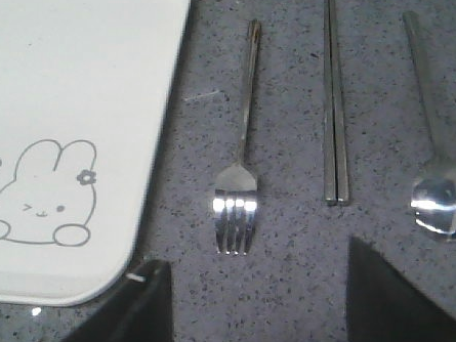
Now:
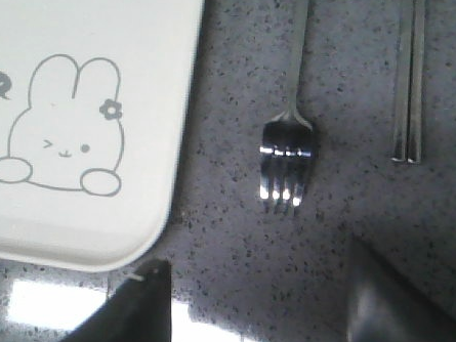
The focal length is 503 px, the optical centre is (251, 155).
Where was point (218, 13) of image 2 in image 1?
[181, 106]
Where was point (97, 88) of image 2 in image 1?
[76, 162]
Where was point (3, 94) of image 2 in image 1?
out of view
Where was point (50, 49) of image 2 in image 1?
[38, 136]
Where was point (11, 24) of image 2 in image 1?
[9, 120]
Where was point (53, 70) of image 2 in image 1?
[39, 151]
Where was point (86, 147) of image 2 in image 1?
[61, 208]
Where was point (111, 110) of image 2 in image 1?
[86, 177]
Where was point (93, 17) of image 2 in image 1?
[78, 112]
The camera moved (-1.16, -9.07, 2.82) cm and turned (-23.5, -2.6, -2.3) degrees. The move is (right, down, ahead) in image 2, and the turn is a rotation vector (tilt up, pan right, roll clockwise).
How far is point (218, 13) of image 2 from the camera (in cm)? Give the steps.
Same point in image 1: (181, 106)
Lens distortion: small
Without the rotation = (181, 106) rotated by (23.5, 2.6, 2.3) degrees = (203, -126)
Disparity in y = -126 - 13 = -139 px
Pixels from centre = -126 - 155 = -281 px
Depth = (focal length * move down - pixels from centre * move ahead) / disparity = (503 * (-9.07) - (-281) * 2.82) / (-139) = (-4562.21 - (-792.42)) / (-139) = -3769.79 / (-139) = 27.1 cm
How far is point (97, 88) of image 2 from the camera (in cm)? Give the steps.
Same point in image 1: (76, 162)
Lens distortion: small
Without the rotation = (76, 162) rotated by (23.5, 2.6, 2.3) degrees = (92, -61)
Disparity in y = -61 - 88 = -149 px
Pixels from centre = -61 - 155 = -216 px
Depth = (focal length * move down - pixels from centre * move ahead) / disparity = (503 * (-9.07) - (-216) * 2.82) / (-149) = (-4562.21 - (-609.12)) / (-149) = -3953.09 / (-149) = 26.5 cm
